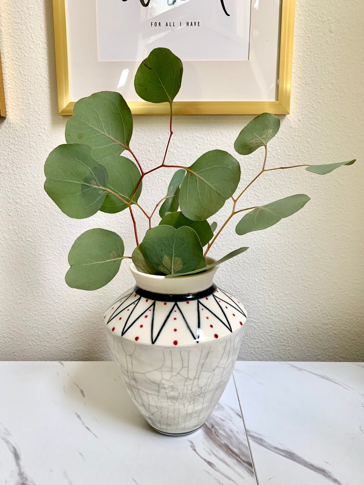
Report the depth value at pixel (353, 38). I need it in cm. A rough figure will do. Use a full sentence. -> Seen from the camera, pixel (353, 38) lies at a depth of 52 cm.
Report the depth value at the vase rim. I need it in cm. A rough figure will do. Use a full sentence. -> Seen from the camera, the vase rim lies at a depth of 38 cm.
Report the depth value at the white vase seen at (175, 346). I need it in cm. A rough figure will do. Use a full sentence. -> Seen from the camera, the white vase seen at (175, 346) lies at a depth of 37 cm.
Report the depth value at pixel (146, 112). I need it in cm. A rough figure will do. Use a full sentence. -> Seen from the camera, pixel (146, 112) lies at a depth of 52 cm.
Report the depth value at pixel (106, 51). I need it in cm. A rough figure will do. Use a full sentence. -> Seen from the camera, pixel (106, 51) lies at a depth of 51 cm.
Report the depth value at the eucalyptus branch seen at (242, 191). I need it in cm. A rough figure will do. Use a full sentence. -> Seen from the camera, the eucalyptus branch seen at (242, 191) lies at a depth of 42 cm.
